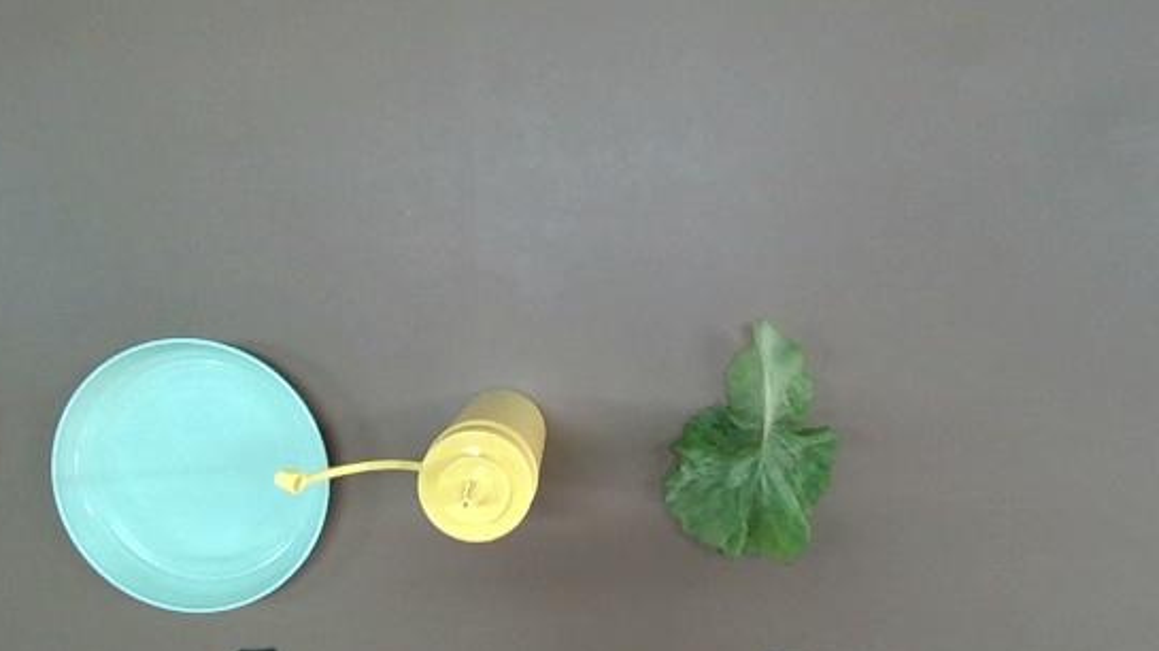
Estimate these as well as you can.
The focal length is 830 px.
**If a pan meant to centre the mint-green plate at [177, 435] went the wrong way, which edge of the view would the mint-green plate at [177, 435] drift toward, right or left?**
left

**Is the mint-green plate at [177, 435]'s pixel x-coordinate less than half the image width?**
yes

